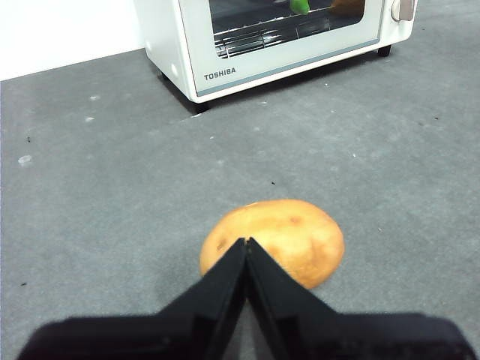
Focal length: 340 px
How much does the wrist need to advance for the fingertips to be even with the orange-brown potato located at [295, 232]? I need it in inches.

Around 2.7 in forward.

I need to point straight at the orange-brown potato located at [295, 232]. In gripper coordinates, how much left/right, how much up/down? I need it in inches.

The gripper should go 1.1 in right and 1.0 in down.

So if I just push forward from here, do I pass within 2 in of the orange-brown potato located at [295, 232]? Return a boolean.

true

